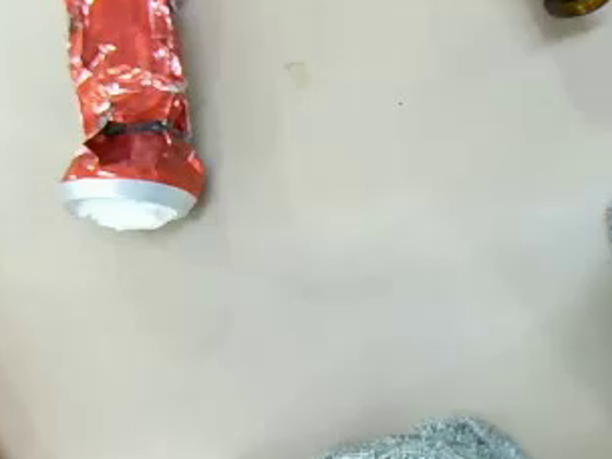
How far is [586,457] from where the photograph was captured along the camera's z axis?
0.715 feet

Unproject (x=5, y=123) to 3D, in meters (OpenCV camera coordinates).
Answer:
(-0.138, -0.049, 0.314)

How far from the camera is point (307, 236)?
26.1 centimetres

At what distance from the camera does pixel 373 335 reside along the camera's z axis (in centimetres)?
24.7

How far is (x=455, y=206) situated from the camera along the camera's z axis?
0.246 meters

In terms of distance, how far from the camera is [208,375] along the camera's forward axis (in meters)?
0.264

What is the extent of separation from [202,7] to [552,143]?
0.151 meters

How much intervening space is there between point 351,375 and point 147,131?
0.359 feet

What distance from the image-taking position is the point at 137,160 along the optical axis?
24.5 cm

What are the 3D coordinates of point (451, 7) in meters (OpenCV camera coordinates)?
(0.052, -0.083, 0.259)

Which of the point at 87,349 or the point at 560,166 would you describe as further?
the point at 87,349

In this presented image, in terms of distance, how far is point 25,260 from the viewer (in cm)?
29.8

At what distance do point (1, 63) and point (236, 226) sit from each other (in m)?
0.152

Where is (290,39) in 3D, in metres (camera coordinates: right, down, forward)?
(-0.007, -0.073, 0.276)

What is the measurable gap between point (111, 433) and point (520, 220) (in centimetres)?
17.3

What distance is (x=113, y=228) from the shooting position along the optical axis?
28.6 centimetres

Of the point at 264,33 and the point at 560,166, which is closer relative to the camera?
the point at 560,166

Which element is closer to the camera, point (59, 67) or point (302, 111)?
point (302, 111)

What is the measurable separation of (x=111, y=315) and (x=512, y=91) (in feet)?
0.565

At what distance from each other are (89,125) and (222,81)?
0.188 ft

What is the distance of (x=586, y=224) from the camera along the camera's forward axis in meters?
0.231
